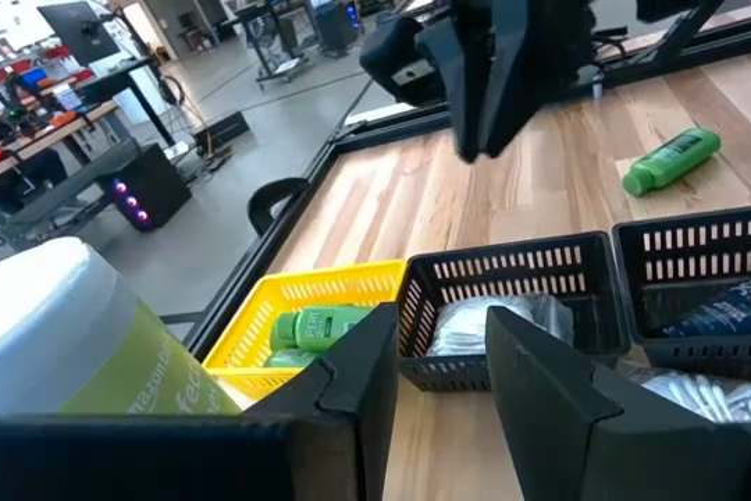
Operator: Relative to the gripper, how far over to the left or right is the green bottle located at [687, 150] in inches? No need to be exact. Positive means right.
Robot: +10
